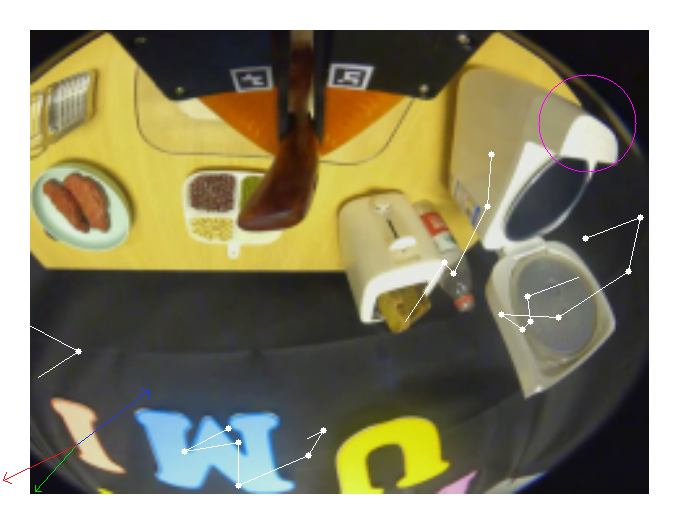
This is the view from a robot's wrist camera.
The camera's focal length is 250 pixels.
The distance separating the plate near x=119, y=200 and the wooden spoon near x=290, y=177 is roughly 0.320 meters.
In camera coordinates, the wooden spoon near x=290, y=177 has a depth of 0.087 meters.
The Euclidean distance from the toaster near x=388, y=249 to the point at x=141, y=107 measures 0.362 meters.
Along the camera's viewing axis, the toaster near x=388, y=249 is 0.317 meters out.
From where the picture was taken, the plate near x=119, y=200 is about 0.223 meters away.
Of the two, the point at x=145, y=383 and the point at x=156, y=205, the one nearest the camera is the point at x=156, y=205.
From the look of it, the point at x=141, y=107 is 0.135 meters from the camera.
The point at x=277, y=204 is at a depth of 0.082 meters.
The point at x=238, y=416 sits 0.387 meters from the camera.
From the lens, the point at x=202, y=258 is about 0.430 meters away.
